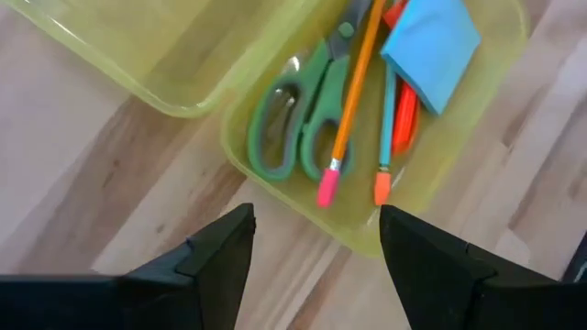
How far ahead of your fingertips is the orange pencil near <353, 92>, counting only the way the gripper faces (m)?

0.117 meters

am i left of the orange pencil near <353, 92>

yes

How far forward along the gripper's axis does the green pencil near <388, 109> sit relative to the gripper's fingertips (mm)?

126 millimeters

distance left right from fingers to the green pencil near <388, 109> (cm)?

5.9 centimeters right

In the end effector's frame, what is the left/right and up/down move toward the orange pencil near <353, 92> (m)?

0.030 meters right, then 0.034 meters up

